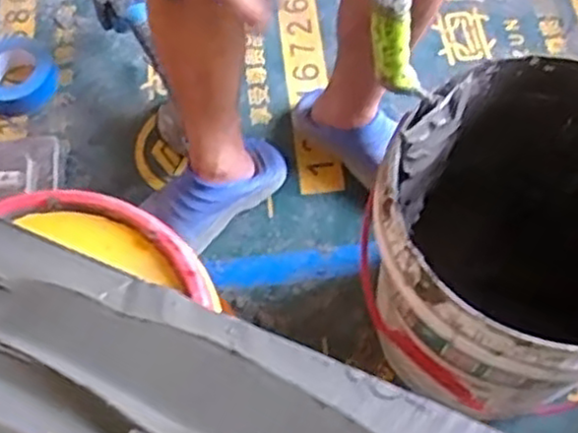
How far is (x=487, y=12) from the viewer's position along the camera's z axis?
1205 millimetres

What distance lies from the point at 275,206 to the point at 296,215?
0.035 m

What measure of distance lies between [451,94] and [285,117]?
44.5 centimetres

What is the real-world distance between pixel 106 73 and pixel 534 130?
70.3 cm

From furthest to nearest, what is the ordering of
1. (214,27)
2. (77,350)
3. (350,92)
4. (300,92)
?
1. (300,92)
2. (350,92)
3. (214,27)
4. (77,350)

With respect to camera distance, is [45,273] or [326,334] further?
[326,334]

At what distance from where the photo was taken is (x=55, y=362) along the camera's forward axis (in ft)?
1.942

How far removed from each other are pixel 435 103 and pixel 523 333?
23.0 cm

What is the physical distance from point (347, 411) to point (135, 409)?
169 millimetres

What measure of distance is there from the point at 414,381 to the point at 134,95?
2.068 ft

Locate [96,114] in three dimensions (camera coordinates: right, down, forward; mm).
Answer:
(-313, -165, 1148)

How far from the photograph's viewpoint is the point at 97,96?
3.825ft

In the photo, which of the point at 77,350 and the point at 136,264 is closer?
the point at 77,350

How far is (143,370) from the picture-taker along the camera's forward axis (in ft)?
1.919

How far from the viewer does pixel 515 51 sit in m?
1.173

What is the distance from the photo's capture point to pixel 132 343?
1.961ft

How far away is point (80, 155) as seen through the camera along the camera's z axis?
110.1 centimetres

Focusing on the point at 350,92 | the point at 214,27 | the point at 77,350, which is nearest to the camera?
the point at 77,350

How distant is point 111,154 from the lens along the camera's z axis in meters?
1.115

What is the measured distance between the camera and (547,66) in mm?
730

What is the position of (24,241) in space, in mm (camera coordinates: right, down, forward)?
(-244, 23, 649)

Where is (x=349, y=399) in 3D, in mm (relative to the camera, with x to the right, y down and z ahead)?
(48, 147, 582)
